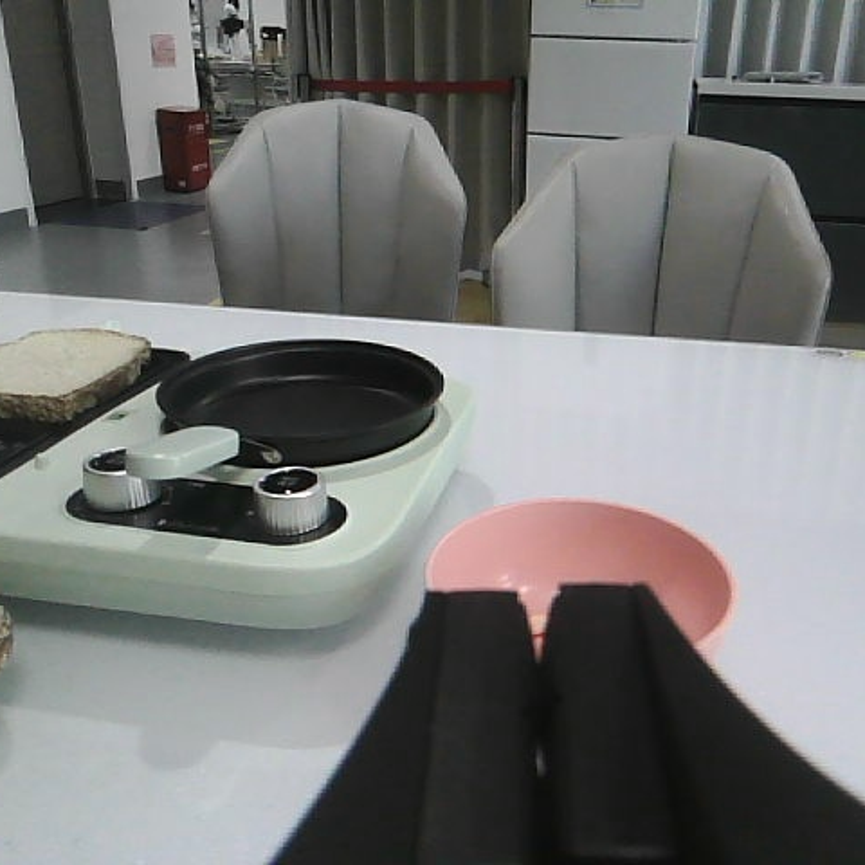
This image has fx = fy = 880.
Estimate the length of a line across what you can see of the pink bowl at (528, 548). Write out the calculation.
Actual span ≈ 13.1 cm
Edges: (429, 560), (732, 580)
Span in pixels = √((732 - 429)² + (580 - 560)²) = 304 px
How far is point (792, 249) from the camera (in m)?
1.211
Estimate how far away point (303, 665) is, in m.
0.409
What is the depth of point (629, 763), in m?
0.083
